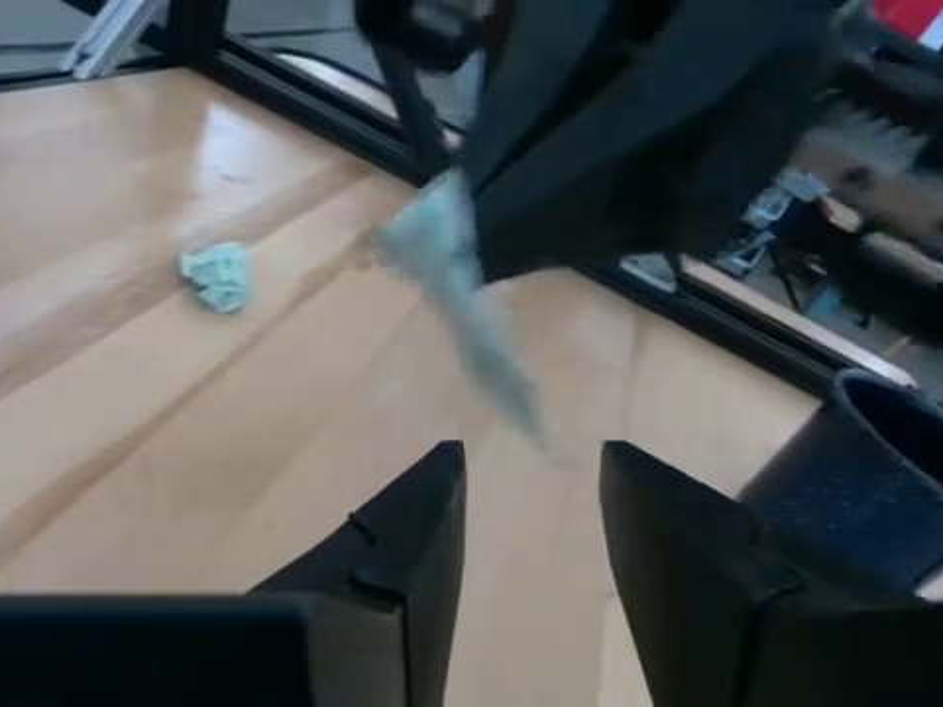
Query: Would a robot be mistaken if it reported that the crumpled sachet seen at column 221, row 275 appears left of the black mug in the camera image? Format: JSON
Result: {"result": "no"}
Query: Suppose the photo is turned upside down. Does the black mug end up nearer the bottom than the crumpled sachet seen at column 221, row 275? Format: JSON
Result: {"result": "no"}
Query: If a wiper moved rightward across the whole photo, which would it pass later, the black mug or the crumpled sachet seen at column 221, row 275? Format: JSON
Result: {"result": "the black mug"}
